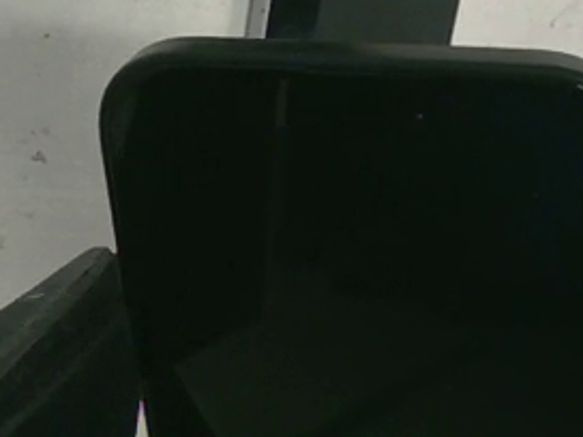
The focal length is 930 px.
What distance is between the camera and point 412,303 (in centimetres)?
12.5

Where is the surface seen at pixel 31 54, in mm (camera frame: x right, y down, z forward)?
(-61, -39, 228)

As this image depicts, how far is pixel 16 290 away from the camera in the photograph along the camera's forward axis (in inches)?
9.63

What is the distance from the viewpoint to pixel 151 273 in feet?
0.428

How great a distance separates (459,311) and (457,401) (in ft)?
0.051

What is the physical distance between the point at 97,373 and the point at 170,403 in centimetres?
3.0

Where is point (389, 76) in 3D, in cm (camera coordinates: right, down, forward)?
(1.2, -1.7, 11.2)

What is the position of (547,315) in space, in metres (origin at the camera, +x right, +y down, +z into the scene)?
(0.034, 0.013, 0.122)

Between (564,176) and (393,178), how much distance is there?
2.1 cm

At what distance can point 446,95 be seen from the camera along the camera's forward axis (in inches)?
4.38

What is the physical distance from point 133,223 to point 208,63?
25 millimetres

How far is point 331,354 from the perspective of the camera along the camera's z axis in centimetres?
13.1

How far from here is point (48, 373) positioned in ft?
0.336

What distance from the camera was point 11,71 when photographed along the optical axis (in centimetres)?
22.7

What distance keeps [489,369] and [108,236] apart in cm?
14.9

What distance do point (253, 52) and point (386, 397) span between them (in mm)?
53

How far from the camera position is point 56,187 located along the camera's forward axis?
24.2cm

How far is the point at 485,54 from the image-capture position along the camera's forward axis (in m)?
0.113
